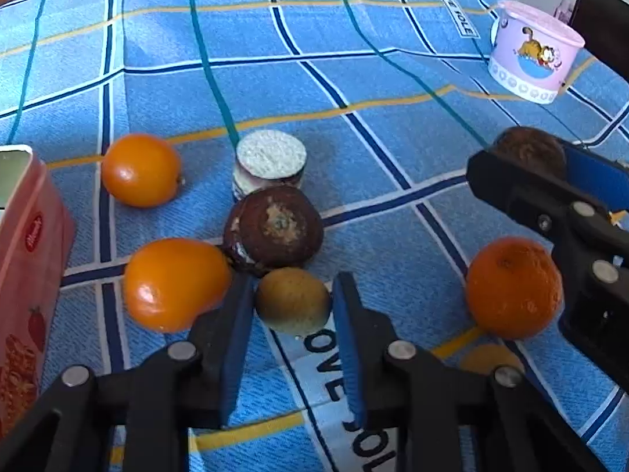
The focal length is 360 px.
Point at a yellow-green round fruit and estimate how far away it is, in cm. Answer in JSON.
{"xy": [294, 303], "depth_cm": 11.5}
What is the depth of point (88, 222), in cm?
15.4
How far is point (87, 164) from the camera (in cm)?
18.1
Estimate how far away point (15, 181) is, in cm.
13.3
